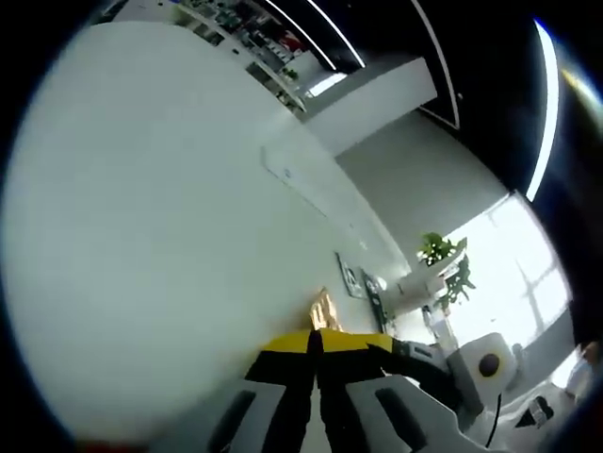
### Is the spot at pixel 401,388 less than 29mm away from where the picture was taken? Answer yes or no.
No

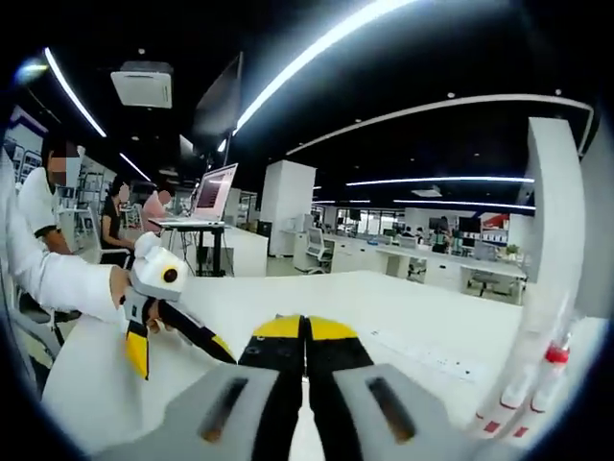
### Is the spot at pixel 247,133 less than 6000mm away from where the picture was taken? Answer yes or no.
Yes

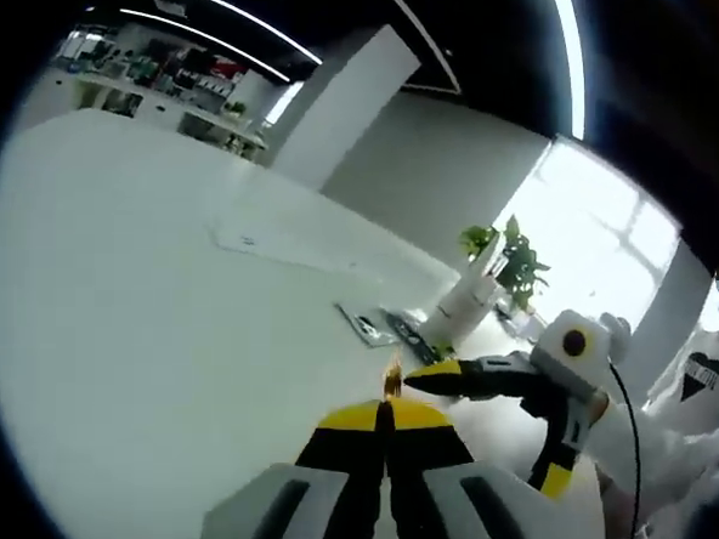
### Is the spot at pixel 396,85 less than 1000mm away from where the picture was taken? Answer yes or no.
No

